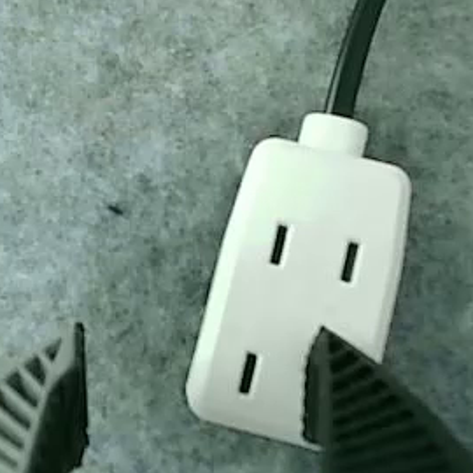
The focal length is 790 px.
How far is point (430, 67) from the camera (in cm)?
15.3
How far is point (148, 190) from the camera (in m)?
0.155
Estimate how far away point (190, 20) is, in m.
0.159
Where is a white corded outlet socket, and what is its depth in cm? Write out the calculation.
Position in the image: (314, 244)
Edges: (268, 437), (346, 117)
Apparent size = √((346 - 268)² + (437 - 117)²) = 329 px
Real size ≈ 5.5 cm
Depth = focal length · real size / apparent size = 790 · 5.5 / 329 = 13.2 cm
